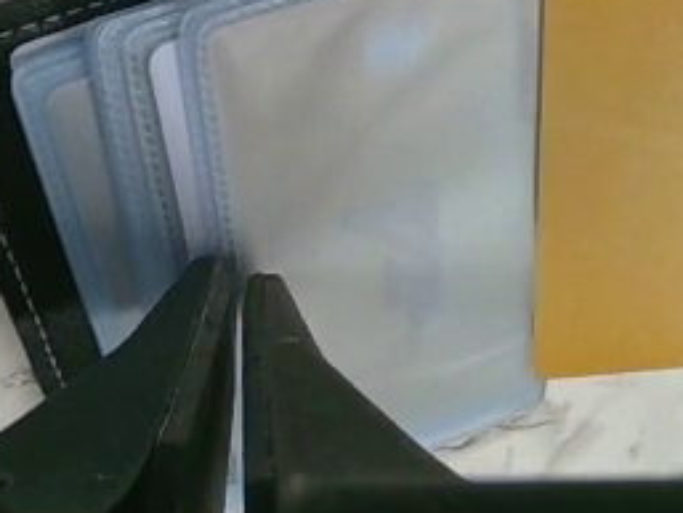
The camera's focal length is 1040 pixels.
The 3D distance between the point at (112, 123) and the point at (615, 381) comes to fourteen centimetres.
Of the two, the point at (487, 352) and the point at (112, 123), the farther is the point at (487, 352).
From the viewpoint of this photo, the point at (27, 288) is fifteen centimetres away.
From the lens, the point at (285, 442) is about nine centimetres away.
